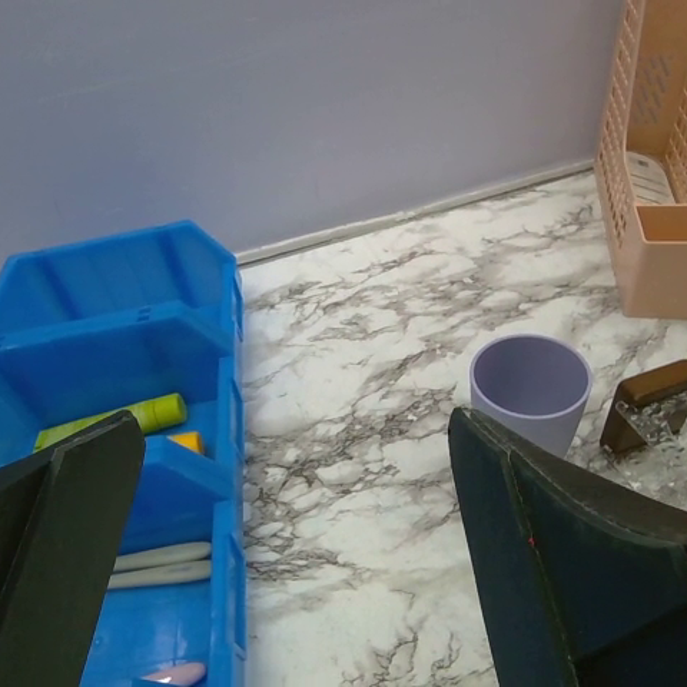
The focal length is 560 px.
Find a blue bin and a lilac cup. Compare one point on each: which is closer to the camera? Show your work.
Blue bin: pixel (35, 371), depth: about 51.0 cm
Lilac cup: pixel (531, 382), depth: about 41.8 cm
Comparison: 41.8 < 51.0
Closer: lilac cup
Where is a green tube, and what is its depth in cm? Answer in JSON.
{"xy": [165, 411], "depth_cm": 51.6}
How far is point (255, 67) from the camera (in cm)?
60.3
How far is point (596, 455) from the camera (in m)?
0.445
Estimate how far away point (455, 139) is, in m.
0.719
